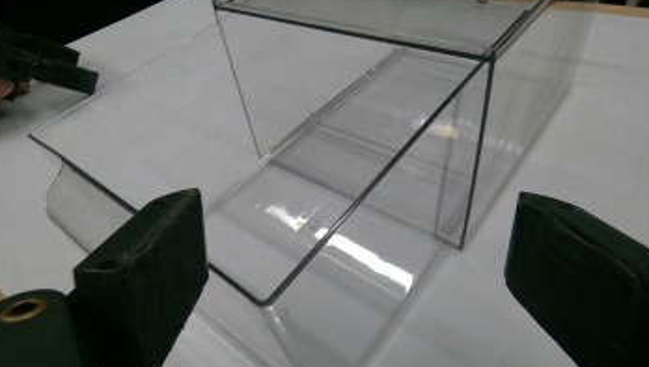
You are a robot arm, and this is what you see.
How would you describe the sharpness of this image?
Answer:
The image is somewhat soft and lacks fine detail.
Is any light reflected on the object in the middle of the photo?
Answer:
Yes, bright reflections are visible on it.
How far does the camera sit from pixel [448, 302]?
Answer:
20.0 cm.
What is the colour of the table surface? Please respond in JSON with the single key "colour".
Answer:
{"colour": "white"}
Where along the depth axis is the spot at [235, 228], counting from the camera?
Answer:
26.0 cm.
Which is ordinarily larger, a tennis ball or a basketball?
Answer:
A basketball is ordinarily larger than a tennis ball.
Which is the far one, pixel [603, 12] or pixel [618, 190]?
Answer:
Pixel [603, 12].
